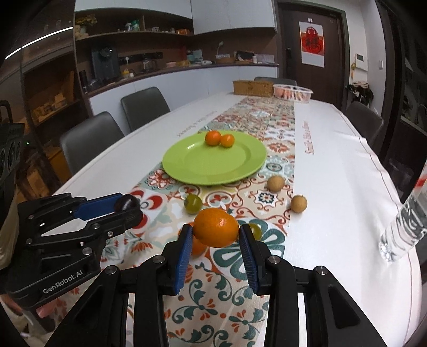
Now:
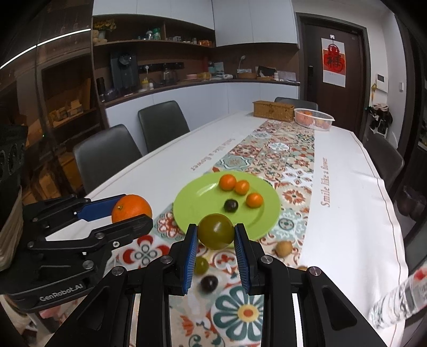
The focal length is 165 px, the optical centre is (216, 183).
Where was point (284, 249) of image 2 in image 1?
[276, 183]
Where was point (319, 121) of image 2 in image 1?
[298, 94]
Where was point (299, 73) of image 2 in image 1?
[277, 55]
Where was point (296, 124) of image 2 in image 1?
[276, 98]
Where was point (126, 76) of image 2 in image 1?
[107, 68]
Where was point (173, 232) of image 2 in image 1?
[164, 183]
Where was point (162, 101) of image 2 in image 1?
[144, 87]
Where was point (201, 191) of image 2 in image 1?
[189, 148]
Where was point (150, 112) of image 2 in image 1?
[133, 99]
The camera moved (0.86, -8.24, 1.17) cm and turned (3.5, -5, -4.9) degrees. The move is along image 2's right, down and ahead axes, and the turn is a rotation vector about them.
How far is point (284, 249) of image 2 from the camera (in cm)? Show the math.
In image 1: (276, 183)
Lens distortion: too large to triangulate
Estimated depth ≈ 22.9 cm
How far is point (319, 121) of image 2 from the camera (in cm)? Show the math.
In image 1: (298, 94)
Lens distortion: too large to triangulate
Estimated depth ≈ 72.5 cm
